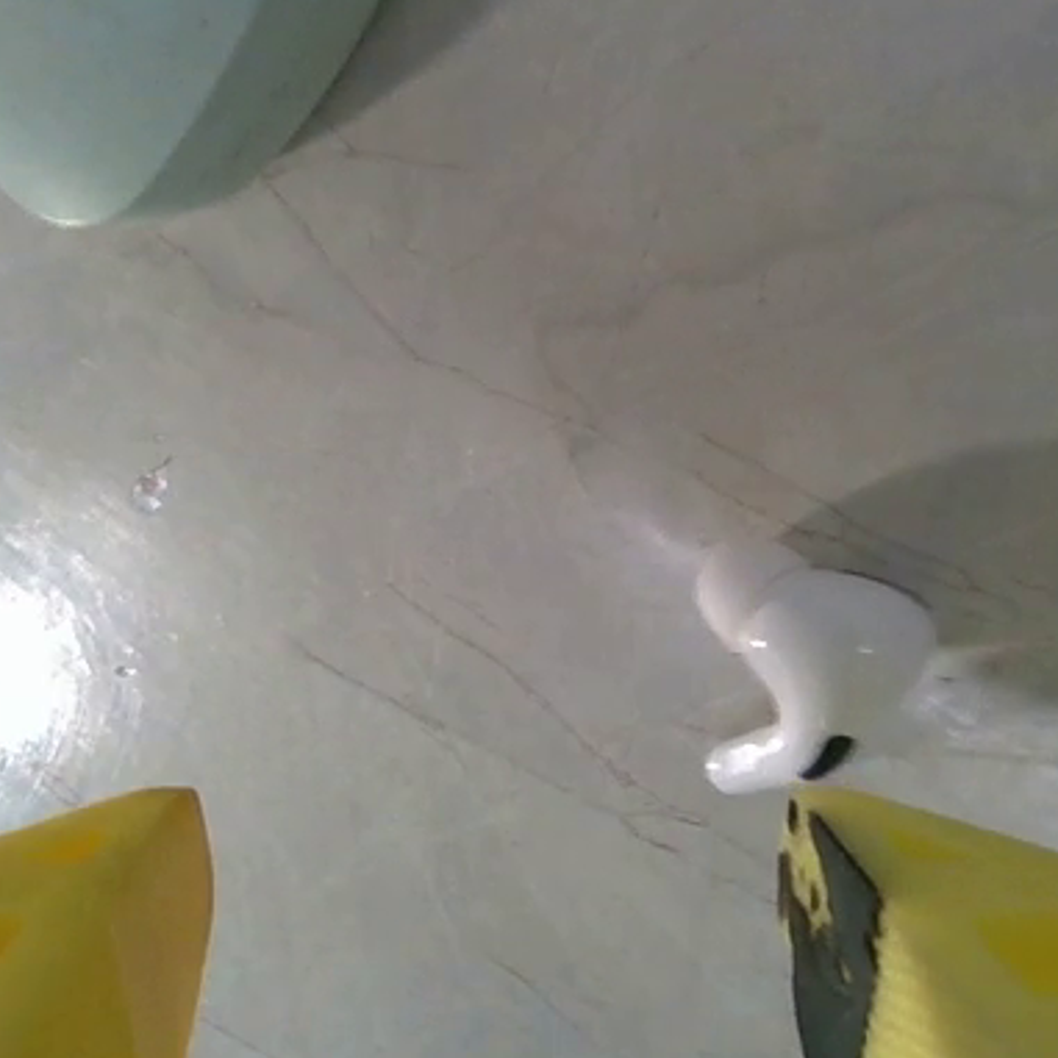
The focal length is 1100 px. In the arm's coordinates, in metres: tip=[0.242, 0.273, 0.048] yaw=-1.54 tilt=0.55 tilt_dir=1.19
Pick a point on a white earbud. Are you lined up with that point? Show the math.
White earbud: pixel (837, 645)
Where the gripper would land: (659, 662)
Gap right in the picture ≈ 0.021 m
Gap up in the picture ≈ 0.008 m
Picture right, in the arm's axes = (cos(yaw), sin(yaw)) = (cos(-1.54), sin(-1.54)) = (0.031, -1.000)
Picture up, in the arm's axes = (-sin(yaw), cos(yaw)) = (1.000, 0.031)
Move = gap right × picture right + gap up × picture up = 0.021 × (0.031, -1.000) + 0.008 × (1.000, 0.031) = (0.009, -0.021) m
Target = tip + move = (0.242, 0.273) + (0.009, -0.021) = (0.251, 0.252) m
Length of the move = √(0.009² + (-0.021)²) = 0.023 m
Lined up (within 0.02 m)? 0.023 ≥ 0.02, so no
